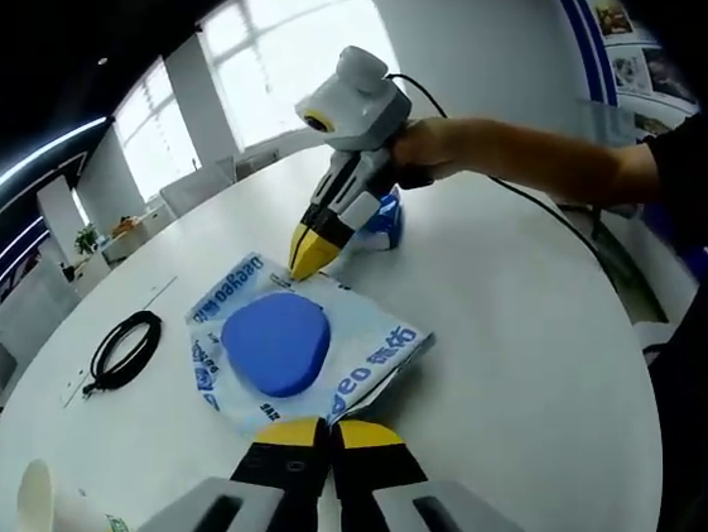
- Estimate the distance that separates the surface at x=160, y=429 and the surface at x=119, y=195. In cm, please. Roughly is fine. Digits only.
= 556
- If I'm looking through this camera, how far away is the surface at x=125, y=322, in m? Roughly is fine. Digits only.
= 0.26
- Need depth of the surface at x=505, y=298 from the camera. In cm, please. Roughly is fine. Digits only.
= 18
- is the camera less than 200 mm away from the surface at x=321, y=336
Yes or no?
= yes
